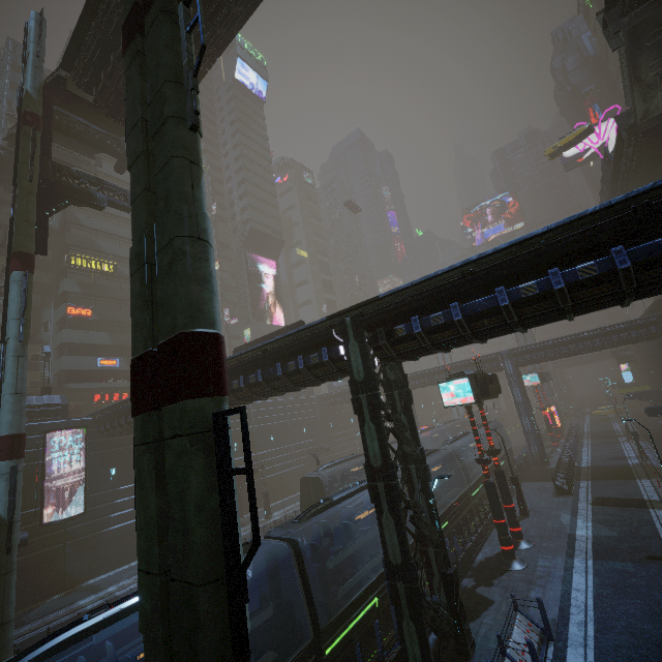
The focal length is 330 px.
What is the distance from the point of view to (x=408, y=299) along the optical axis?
1114 centimetres

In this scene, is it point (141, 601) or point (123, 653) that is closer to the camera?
point (141, 601)

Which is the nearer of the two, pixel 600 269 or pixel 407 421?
pixel 600 269

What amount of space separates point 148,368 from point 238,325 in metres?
56.5

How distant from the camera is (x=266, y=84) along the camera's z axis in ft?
254

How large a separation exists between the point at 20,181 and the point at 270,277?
53213 millimetres

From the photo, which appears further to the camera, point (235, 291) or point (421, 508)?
point (235, 291)

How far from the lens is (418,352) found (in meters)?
12.1

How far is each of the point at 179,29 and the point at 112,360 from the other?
130 ft

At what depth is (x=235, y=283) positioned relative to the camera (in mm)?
63062

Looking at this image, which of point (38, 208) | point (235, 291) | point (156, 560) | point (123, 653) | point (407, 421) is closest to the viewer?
point (156, 560)

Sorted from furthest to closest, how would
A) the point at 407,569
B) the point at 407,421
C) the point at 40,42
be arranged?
the point at 40,42 > the point at 407,421 > the point at 407,569

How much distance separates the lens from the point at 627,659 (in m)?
9.95

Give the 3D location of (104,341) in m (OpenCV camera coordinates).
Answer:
(-26.46, 1.27, 38.75)

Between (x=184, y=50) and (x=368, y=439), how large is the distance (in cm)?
1172

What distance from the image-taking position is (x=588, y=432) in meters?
47.1

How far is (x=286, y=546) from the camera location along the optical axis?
11.0 metres

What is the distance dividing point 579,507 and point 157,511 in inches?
1048

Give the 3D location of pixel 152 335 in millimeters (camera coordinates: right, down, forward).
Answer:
(-3329, 87, 6176)

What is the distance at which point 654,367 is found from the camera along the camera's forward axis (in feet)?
134

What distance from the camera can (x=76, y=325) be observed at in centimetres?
3725

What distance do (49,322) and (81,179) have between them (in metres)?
24.5

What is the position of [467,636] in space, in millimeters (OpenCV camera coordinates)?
(4629, 10403, 11266)
